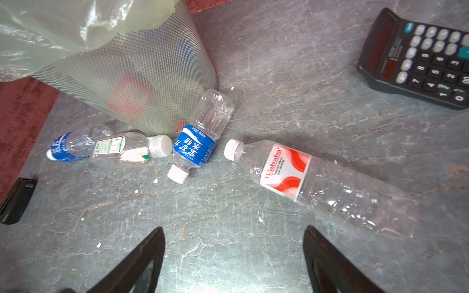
To center the bin at (152, 76) on the tool axis, the gripper moves 10.7 cm to the left and 6.2 cm up.
The separation between the fingertips and the red-and-white-labelled bottle at (304, 174) measures 13.6 cm.
Seen from the wrist camera, the black calculator at (418, 58) is offset from the fingertips by 27.4 cm to the right.
From the viewpoint of this photo, the bin at (152, 76) is 22.7 cm away.
To line the gripper up with the black calculator at (418, 58) in its own frame, it must move 8.2 cm up.
